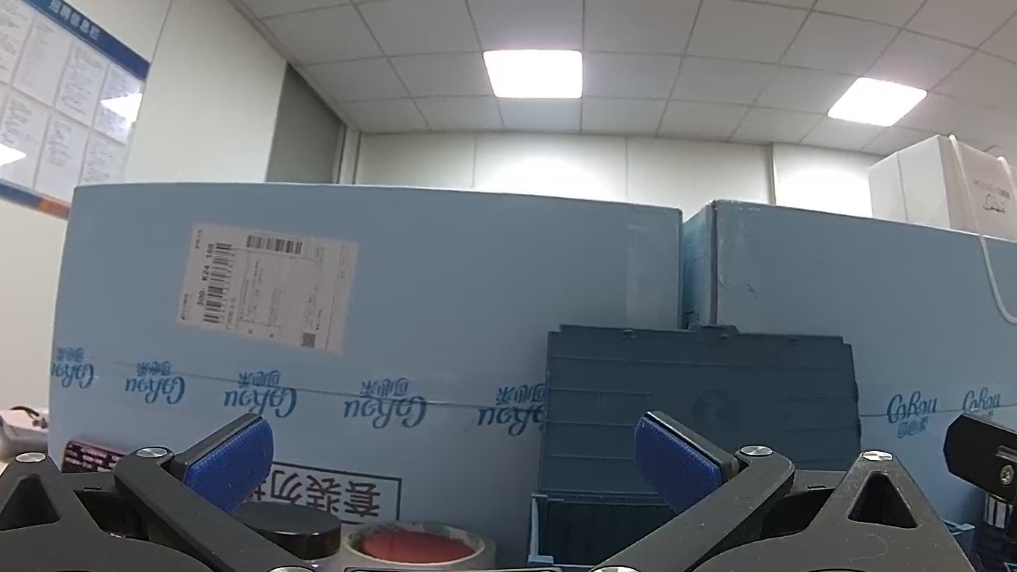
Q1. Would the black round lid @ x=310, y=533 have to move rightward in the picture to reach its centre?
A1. yes

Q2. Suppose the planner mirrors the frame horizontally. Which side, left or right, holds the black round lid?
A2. right

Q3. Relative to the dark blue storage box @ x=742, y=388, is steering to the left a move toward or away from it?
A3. away from

